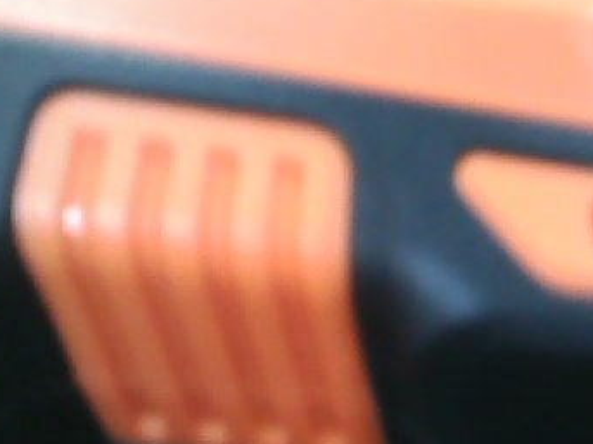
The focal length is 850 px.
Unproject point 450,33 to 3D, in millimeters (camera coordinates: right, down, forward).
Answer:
(11, -13, 60)

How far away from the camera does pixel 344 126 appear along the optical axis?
5.5 cm

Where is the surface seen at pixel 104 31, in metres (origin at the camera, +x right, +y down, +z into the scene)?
(-0.013, -0.013, 0.058)

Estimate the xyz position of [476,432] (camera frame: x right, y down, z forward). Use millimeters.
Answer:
(11, 13, 52)

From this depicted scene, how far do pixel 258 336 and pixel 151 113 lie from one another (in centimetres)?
1.6

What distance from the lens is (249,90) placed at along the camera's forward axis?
2.24 inches

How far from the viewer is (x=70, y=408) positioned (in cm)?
5.8

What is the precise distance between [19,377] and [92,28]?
23 millimetres

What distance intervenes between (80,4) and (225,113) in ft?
0.042

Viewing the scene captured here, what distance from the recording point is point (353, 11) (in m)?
0.061

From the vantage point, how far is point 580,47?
5.9cm

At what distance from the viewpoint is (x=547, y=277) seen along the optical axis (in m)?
0.048

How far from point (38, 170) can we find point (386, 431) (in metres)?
0.027

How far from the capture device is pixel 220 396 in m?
0.056

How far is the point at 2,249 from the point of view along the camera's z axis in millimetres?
51

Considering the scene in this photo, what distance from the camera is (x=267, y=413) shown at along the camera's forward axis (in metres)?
0.056
